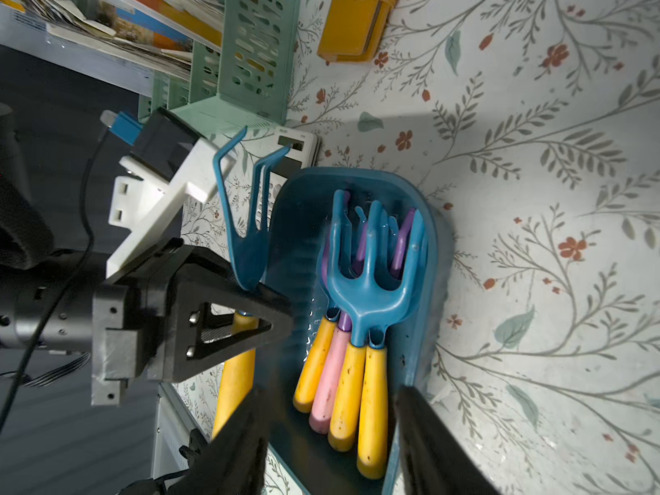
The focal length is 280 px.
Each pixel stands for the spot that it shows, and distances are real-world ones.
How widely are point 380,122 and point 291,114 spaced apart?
141mm

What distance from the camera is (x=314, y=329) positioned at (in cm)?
30.4

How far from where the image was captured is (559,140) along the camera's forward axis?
17.2 cm

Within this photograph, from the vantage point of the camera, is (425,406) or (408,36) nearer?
(425,406)

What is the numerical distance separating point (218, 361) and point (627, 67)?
294mm

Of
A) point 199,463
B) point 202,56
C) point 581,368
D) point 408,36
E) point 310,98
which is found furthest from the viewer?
point 202,56

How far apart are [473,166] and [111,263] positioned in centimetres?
24.1

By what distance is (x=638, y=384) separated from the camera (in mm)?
150

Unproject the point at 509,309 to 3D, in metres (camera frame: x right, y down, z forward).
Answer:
(0.125, 0.040, 0.190)

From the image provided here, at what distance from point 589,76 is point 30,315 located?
0.349 meters

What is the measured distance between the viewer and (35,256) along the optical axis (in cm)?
15.6

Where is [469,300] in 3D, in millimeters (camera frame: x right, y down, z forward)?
(106, 38, 208)

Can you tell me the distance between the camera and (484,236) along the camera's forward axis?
202mm

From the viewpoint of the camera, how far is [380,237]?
21.7 centimetres

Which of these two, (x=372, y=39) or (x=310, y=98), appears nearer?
(x=372, y=39)

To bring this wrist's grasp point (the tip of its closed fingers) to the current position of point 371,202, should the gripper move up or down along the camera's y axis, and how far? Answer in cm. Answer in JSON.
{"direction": "up", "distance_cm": 8.3}

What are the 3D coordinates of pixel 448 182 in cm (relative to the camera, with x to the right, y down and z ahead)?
(9.5, -4.9, 22.0)

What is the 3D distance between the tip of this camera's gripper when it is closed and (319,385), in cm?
18.6

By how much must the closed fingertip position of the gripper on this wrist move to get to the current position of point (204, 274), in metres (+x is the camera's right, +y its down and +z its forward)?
(-0.080, -0.034, 0.078)

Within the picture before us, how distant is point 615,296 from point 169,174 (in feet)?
0.878

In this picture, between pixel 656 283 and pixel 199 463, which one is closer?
pixel 199 463

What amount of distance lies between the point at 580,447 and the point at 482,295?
0.314 ft

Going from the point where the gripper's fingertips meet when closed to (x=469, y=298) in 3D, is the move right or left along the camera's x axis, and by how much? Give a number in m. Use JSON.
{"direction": "right", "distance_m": 0.103}

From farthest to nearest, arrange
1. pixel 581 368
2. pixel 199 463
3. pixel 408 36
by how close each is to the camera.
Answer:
1. pixel 408 36
2. pixel 581 368
3. pixel 199 463

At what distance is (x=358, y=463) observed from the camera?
0.759 ft

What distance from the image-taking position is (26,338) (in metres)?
0.160

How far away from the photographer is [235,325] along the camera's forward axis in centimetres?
19.9
